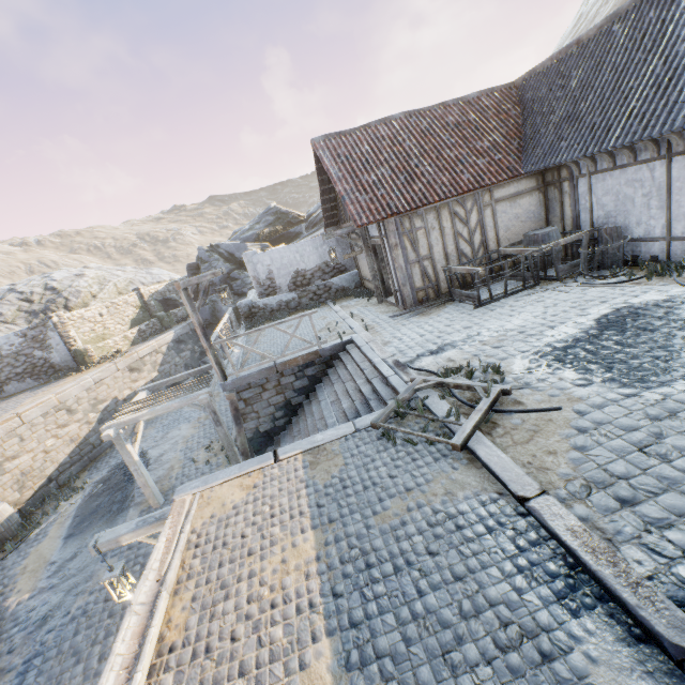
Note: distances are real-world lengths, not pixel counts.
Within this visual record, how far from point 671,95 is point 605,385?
20.9ft

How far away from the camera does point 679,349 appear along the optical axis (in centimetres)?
513

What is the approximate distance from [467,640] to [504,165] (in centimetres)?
1176

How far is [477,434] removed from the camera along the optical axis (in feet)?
15.1

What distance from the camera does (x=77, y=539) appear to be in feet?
34.4

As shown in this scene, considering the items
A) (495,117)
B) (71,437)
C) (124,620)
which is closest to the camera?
(124,620)

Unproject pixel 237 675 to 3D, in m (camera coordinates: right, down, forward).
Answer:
(-0.88, 2.79, 2.87)

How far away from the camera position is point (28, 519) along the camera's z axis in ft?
39.1

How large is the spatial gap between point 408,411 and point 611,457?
2539mm

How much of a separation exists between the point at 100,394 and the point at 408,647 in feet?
59.9

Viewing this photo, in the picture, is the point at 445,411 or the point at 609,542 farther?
the point at 445,411

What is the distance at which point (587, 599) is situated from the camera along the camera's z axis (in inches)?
104

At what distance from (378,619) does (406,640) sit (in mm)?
288

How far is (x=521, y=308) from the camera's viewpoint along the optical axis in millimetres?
8406

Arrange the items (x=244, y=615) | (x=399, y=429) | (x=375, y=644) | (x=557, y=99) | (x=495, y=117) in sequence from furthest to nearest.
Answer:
(x=495, y=117), (x=557, y=99), (x=399, y=429), (x=244, y=615), (x=375, y=644)

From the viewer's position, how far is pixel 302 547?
3863mm

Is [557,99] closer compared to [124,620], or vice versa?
[124,620]

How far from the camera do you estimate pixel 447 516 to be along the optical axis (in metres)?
3.69

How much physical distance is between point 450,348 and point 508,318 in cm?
182

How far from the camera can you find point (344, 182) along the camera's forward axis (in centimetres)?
1062

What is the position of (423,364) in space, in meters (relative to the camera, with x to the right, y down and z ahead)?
(1.69, 0.46, 7.17)

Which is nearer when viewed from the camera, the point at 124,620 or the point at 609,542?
the point at 609,542

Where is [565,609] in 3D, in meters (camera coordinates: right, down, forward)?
(1.72, 2.05, 2.63)
